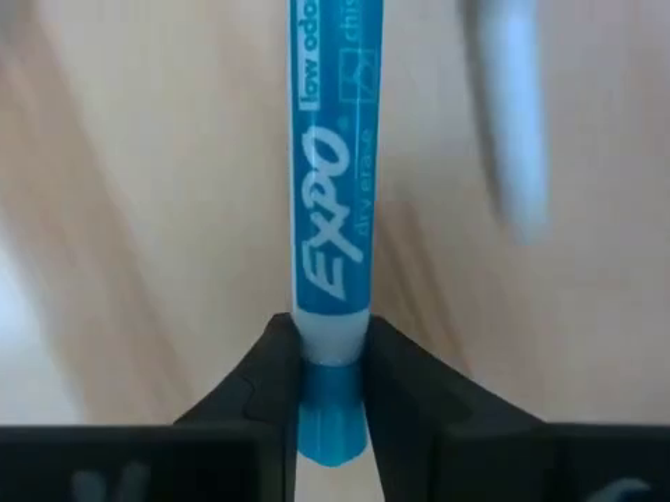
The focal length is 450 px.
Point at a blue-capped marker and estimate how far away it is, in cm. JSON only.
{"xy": [335, 25], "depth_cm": 7.1}
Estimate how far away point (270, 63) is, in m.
0.109
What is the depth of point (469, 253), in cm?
10.8
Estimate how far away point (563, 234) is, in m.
0.104
